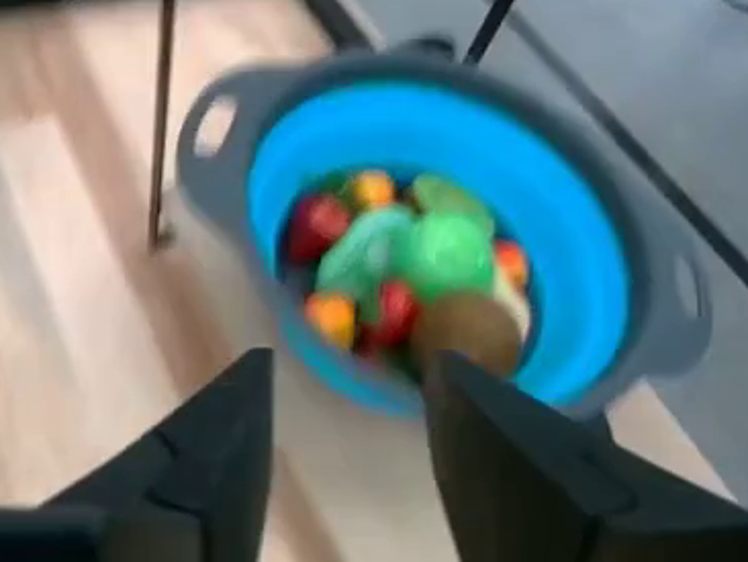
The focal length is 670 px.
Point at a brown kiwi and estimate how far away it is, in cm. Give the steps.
Pixel: (462, 323)
Edges: (413, 332), (520, 335)
Size in the image = √((520 − 413)² + (335 − 332)²) = 107 px
Actual size ≈ 4.6 cm
Distance = focal length × actual size / size in the image = 670 × 4.6 / 107 = 28.8 cm
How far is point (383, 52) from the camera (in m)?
0.340
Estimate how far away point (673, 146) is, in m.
1.939
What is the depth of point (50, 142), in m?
0.425
